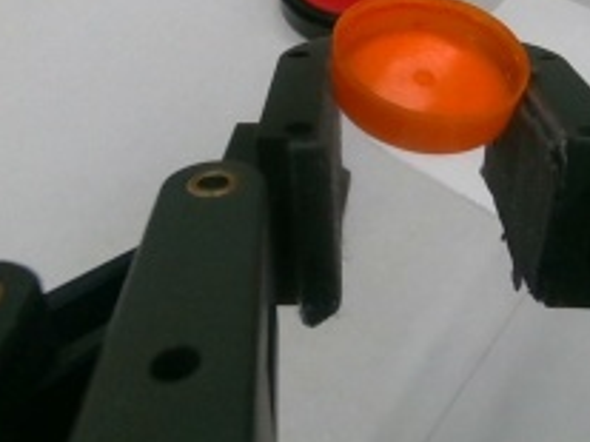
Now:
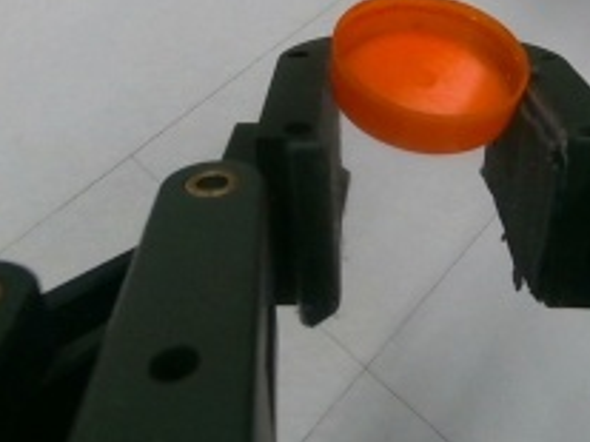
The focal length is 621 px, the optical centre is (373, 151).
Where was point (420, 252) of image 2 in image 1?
[405, 407]
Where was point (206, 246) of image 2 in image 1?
on the gripper
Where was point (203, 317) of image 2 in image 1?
on the gripper
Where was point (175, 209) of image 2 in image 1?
on the gripper
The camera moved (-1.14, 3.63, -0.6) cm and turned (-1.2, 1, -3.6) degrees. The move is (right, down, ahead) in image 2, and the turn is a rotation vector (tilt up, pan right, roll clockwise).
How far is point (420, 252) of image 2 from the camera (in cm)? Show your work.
Match in image 1: (405, 407)
Lens distortion: small
Corrected for the turn = (405, 407) rotated by (1.2, -1, 3.6) degrees = (378, 393)
Parallax in y = 393 - 252 = 141 px
Pixels from centre = 393 - 151 = 242 px
Depth = (focal length * move down - pixels from centre * move ahead) / parallax = (621 * 3.63 - 242 * (-0.6)) / 141 = (2254.23 - (-145.2)) / 141 = 2399.43 / 141 = 17.0 cm
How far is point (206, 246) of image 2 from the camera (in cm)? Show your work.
Match in image 1: it moves with the camera, so can't triangulate
Depth ≈ 6.7 cm
